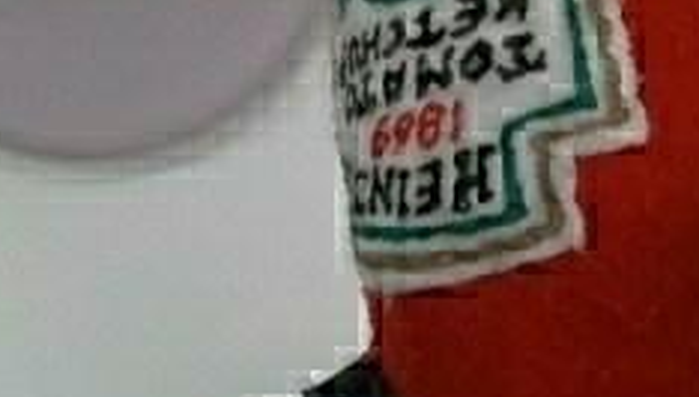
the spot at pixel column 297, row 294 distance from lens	0.424 m.
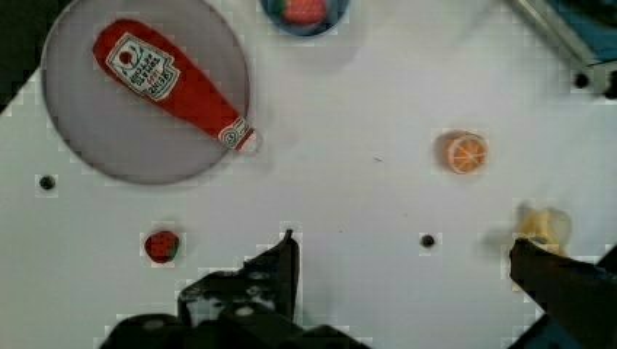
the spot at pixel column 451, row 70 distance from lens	0.575 m.
